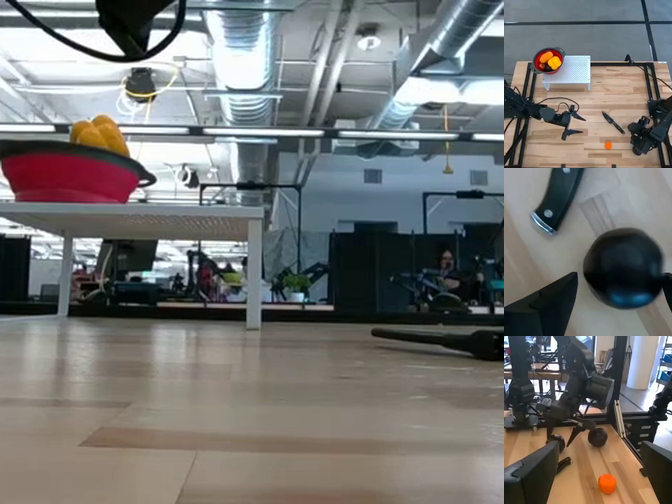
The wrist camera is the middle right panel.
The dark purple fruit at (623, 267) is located 1.0in from the end effector's fingertips.
